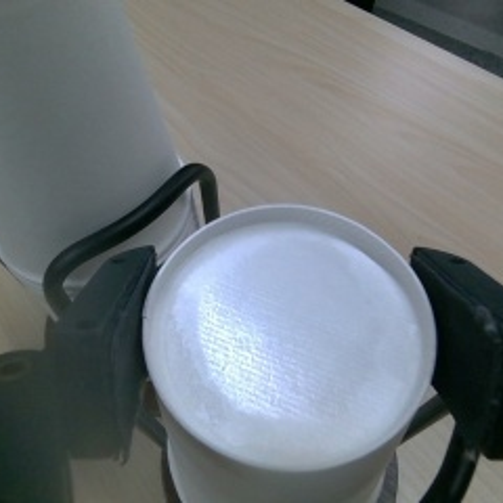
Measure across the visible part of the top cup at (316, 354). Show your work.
Physical size ≈ 4.8 cm
Edges: (145, 354), (434, 354)
Apparent size = 434 − 145 = 289 px
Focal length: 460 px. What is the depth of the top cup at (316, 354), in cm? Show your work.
Distance = focal length × physical size / apparent size = 460 × 4.8 / 289 = 7.6 cm
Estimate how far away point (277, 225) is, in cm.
9.1
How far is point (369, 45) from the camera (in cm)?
40.7
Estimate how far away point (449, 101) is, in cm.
35.9
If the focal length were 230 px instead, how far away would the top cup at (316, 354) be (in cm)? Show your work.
Distance = focal length × physical size / apparent size = 230 × 4.8 / 289 = 3.8 cm
